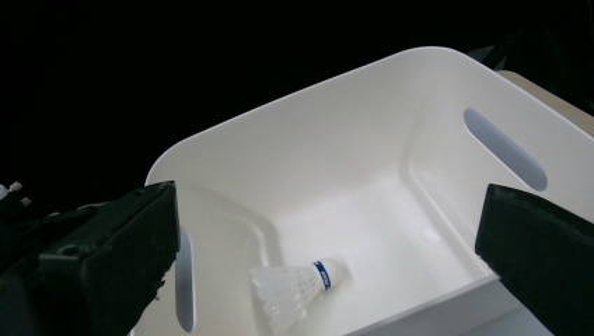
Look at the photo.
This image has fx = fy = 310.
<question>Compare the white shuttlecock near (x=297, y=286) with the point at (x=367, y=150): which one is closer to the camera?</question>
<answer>the white shuttlecock near (x=297, y=286)</answer>
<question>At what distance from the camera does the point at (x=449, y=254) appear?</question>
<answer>~11.2 in</answer>
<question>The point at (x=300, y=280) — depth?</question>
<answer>~10.7 in</answer>
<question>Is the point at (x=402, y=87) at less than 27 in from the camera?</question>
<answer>yes</answer>
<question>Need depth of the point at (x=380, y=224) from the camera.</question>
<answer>~12.7 in</answer>
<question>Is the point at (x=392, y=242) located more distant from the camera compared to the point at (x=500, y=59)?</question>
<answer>no</answer>
